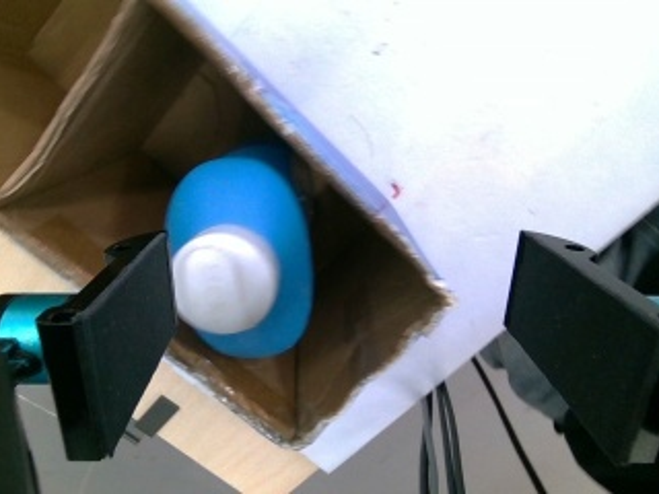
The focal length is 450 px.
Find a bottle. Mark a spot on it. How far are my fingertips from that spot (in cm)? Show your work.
Where the fingertips would meet: at (341, 276), depth ~ 11.4 cm
Bottle: at (239, 250), depth ~ 13.0 cm
Forward = object depth - fingertip depth = 13.0 - 11.4 = 1.6 cm
Right of the fingertips ~ -2.8 cm
Down from the fingertips ~ -0.7 cm
Total distance = sqrt(forward**2 + right**2 + down**2) = sqrt(1.6**2 + (-2.8)**2 + (-0.7)**2) = 3.3 cm
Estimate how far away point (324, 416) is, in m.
0.19
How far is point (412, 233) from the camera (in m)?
0.33
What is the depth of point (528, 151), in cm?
30.9
